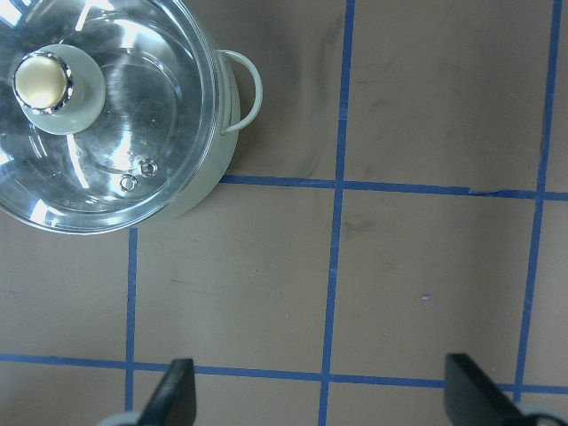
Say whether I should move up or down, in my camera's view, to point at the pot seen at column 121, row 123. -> up
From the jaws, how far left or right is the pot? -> 16.1 cm left
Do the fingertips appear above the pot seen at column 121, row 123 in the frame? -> no
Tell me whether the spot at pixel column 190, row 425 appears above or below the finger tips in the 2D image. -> below
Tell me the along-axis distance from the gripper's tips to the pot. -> 22.0 cm
